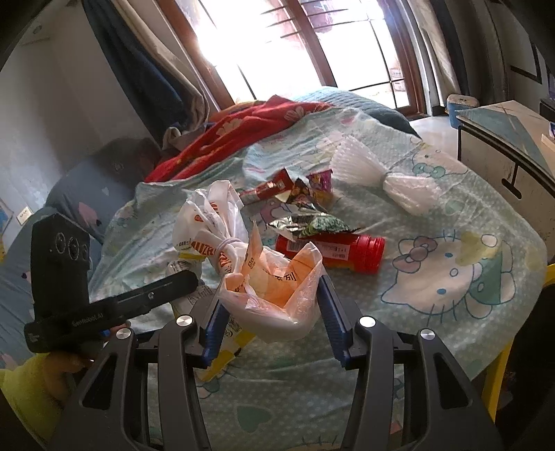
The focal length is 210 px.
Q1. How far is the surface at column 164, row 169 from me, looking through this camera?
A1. 25.9 inches.

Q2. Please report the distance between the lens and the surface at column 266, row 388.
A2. 5.0 inches.

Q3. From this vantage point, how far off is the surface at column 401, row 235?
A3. 6.8 inches.

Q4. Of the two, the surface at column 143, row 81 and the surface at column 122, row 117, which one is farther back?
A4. The surface at column 122, row 117.

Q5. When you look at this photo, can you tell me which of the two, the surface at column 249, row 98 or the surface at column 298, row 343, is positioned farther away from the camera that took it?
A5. The surface at column 249, row 98.

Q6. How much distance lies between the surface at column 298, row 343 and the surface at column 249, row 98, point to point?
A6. 68.3 inches.

